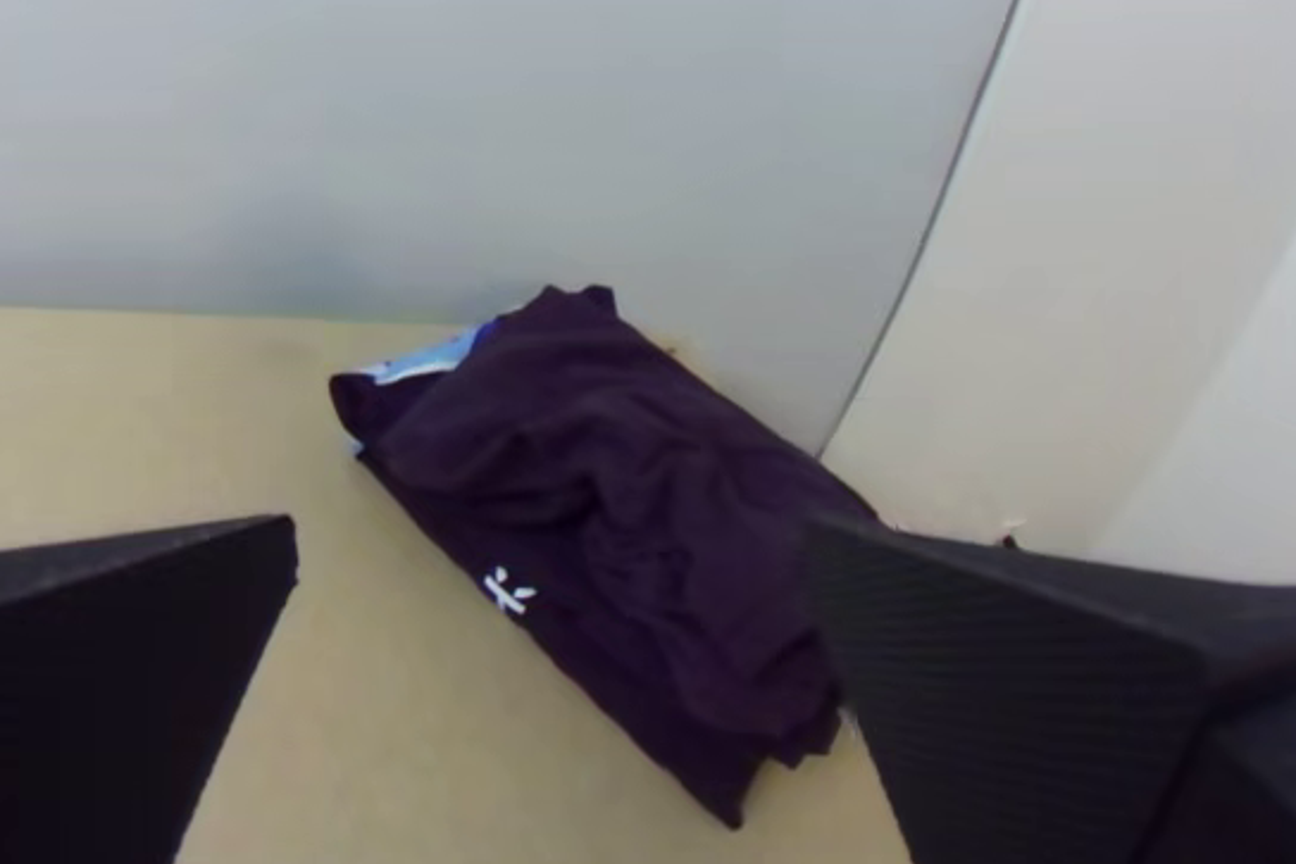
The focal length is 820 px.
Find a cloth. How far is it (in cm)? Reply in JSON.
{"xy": [596, 484], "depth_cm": 35.5}
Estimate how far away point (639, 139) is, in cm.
62.3
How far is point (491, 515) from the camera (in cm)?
38.6
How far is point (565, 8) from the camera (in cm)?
54.5
